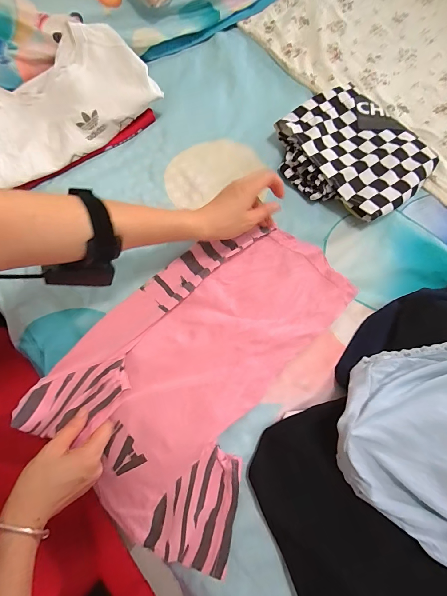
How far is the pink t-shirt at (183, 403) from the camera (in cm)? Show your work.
Edges: (278, 229), (133, 542)
Actual span ≈ 43.7 cm
Apparent span = √((278 − 133)² + (542 − 229)²) = 345 px
Focal length ≈ 310 px
Distance = focal length × actual span ÷ apparent span = 310 × 43.7 ÷ 345 = 39.3 cm
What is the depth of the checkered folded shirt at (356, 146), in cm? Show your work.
Edges: (291, 111), (407, 201)
Actual span ≈ 23.4 cm
Apparent span = √((407 − 291)² + (201 − 111)²) = 147 px
Distance = focal length × actual span ÷ apparent span = 310 × 23.4 ÷ 147 = 49.3 cm
